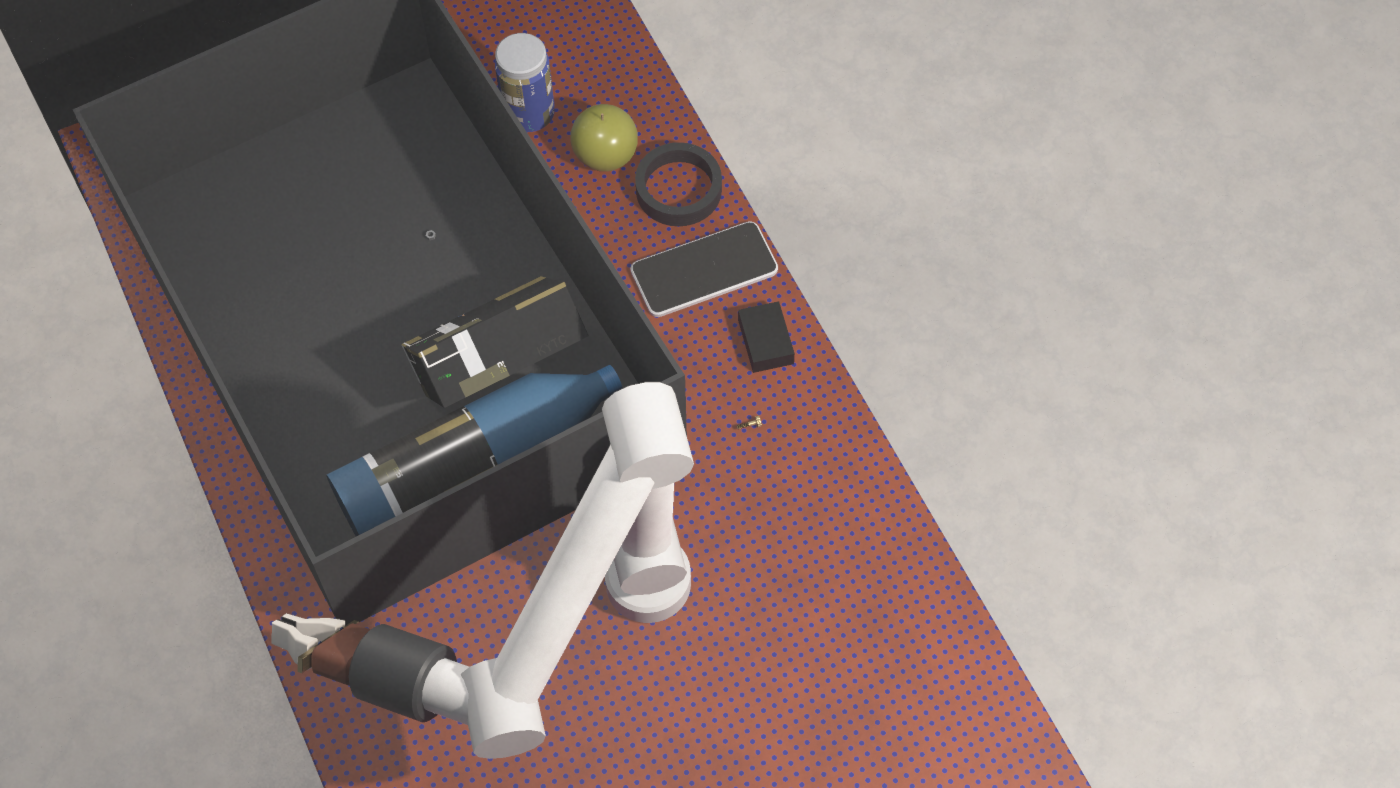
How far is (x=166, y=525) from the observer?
2843 mm

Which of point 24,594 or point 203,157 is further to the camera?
point 24,594

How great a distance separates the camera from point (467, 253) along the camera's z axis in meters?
2.28

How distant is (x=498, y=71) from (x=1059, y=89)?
1.19 meters

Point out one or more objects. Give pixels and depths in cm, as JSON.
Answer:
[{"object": "box", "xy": [495, 340], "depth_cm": 210.7}, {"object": "bottle", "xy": [466, 444], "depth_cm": 207.1}]

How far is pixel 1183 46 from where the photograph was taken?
3214mm

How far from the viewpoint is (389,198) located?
231.3 centimetres

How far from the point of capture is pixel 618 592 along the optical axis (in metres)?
2.05

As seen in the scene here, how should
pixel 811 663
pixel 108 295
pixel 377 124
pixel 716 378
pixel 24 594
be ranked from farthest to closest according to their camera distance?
pixel 108 295, pixel 24 594, pixel 377 124, pixel 716 378, pixel 811 663

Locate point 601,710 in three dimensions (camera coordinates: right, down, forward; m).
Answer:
(-0.097, 0.312, 2.032)

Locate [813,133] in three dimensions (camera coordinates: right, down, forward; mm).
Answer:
(173, -397, 3142)

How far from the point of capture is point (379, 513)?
80.66 inches

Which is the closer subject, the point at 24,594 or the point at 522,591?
the point at 522,591

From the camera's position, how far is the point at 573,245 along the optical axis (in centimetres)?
217.3

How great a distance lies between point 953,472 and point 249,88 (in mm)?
1130

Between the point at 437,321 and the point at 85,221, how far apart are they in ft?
3.50

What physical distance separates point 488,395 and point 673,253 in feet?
0.95

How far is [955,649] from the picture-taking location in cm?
205.9
